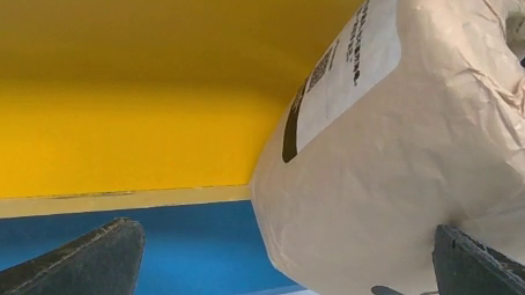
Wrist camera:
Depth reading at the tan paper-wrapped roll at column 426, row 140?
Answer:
The tan paper-wrapped roll at column 426, row 140 sits about 13.6 centimetres away.
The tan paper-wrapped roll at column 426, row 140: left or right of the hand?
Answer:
Right!
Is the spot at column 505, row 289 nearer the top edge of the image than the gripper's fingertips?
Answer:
No.
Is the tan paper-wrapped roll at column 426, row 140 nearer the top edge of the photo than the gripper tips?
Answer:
Yes.
